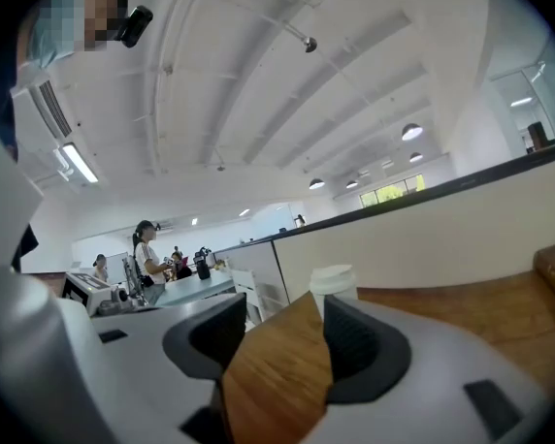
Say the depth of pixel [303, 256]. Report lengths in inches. That's 27.9 inches.
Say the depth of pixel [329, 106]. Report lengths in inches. That's 116.1 inches.
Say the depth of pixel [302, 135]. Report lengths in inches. That's 154.3 inches.
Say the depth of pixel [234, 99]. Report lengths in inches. That's 84.6 inches.
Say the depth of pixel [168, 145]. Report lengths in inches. That's 102.1 inches.
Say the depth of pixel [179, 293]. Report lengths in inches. That's 42.5 inches.
